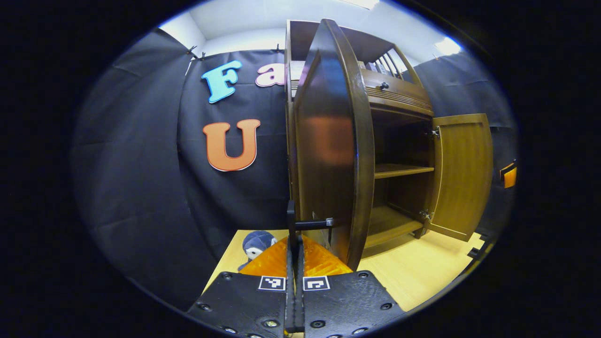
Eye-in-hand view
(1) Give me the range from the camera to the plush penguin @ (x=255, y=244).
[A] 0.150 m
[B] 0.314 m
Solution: B
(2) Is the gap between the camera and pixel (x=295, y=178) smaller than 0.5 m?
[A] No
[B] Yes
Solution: B
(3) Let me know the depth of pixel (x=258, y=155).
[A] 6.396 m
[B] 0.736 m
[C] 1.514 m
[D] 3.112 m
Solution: B
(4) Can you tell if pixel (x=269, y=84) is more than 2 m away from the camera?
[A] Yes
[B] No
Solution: B
